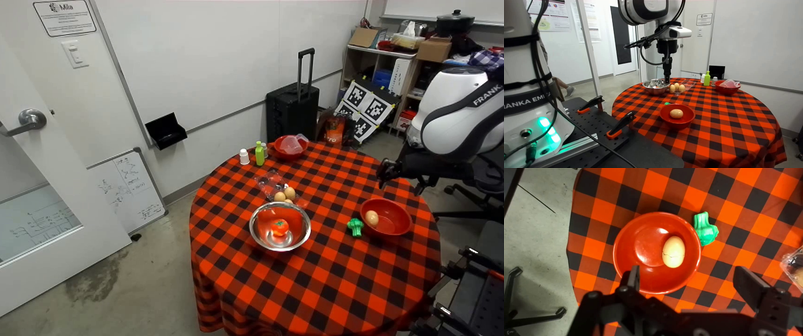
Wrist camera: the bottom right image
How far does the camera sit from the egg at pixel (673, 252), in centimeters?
Around 32.9 centimeters.
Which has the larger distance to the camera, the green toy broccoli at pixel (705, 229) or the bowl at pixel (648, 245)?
The bowl.
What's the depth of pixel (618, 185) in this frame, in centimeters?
Around 32.4 centimeters.
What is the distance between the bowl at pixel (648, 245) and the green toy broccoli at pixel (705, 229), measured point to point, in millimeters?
Around 120 millimeters.
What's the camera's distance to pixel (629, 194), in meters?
Around 0.331 meters.
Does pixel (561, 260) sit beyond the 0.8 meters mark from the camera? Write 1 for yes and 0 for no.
1
